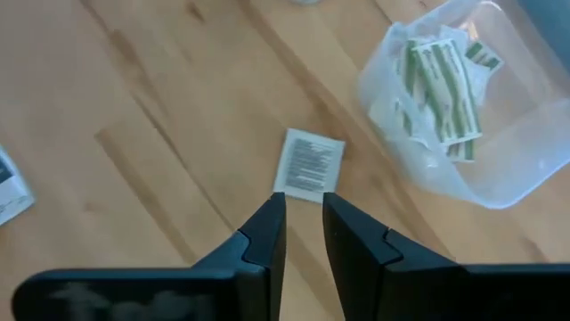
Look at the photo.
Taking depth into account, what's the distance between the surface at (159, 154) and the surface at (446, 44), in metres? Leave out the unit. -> 0.262
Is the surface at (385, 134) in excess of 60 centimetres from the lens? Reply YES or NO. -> NO
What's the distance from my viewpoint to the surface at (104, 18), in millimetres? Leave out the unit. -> 239
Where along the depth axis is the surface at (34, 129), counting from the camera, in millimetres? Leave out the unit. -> 227
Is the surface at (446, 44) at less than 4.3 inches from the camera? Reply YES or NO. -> NO
